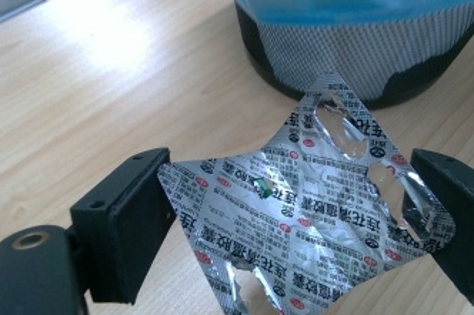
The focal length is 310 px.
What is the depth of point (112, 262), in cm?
7.1
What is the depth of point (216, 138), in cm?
23.7
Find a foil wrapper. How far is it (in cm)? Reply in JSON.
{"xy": [287, 217], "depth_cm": 8.8}
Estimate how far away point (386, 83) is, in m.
0.22
